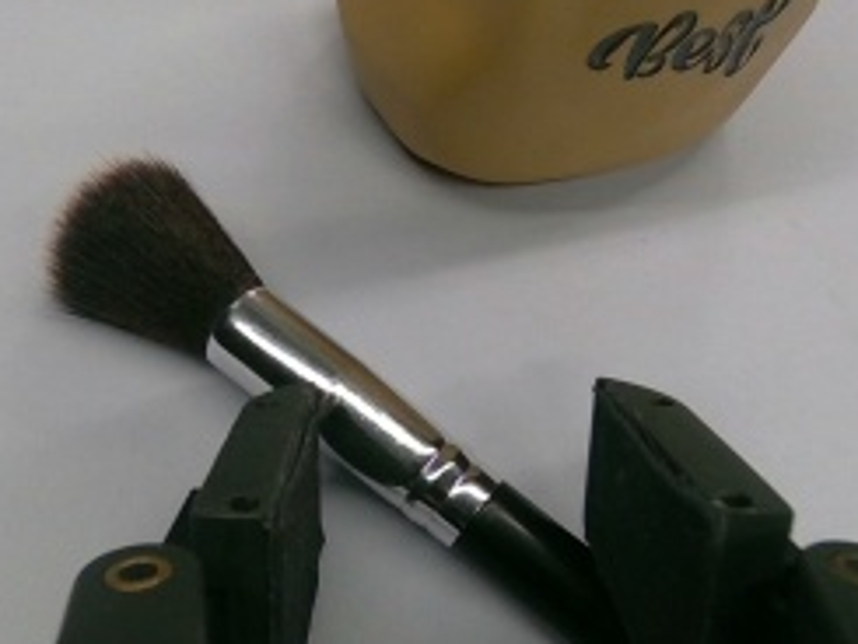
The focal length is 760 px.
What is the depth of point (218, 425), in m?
0.116
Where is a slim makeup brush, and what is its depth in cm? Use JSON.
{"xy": [152, 274], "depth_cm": 11.5}
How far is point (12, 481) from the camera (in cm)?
10.8
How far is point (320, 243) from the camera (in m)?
0.133
